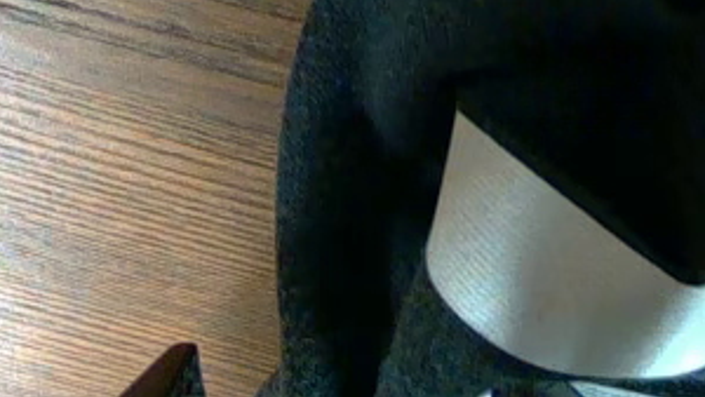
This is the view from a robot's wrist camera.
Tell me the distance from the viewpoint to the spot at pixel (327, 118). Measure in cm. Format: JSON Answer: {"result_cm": 10.3}
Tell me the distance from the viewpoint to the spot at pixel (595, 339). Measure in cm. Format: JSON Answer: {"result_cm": 7.7}
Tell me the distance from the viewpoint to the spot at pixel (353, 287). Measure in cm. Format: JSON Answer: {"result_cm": 11.2}
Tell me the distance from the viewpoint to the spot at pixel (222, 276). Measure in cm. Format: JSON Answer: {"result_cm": 14.7}
